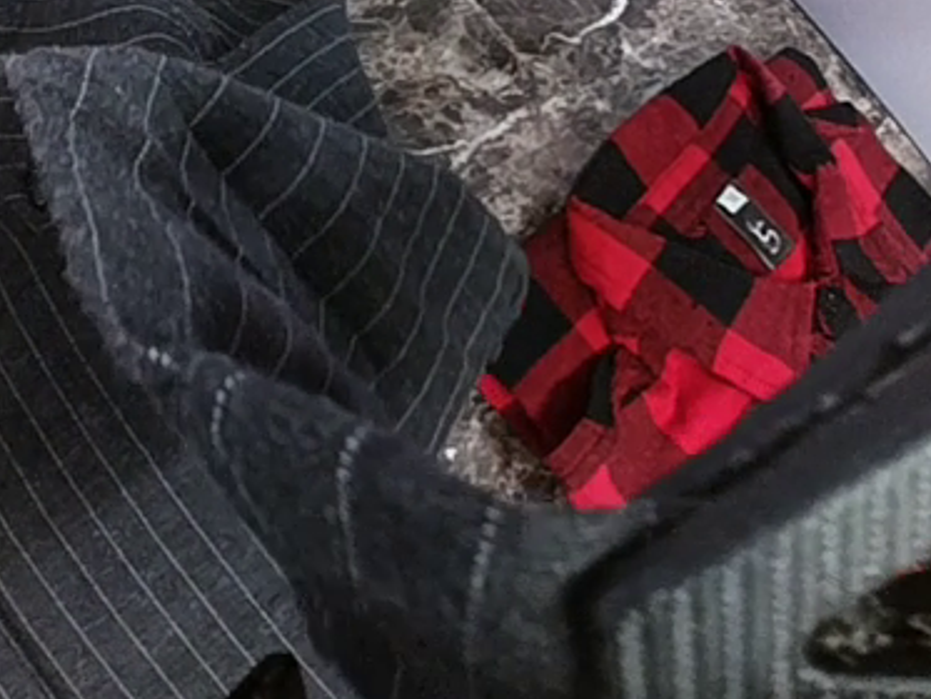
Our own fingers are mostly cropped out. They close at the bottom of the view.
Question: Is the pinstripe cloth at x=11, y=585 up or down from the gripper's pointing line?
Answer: down

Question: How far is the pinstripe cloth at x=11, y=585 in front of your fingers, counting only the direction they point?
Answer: about 7.3 cm

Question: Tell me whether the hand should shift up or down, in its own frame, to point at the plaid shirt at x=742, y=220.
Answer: down

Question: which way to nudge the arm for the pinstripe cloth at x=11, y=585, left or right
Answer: left

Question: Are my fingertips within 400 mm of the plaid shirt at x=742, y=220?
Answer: yes

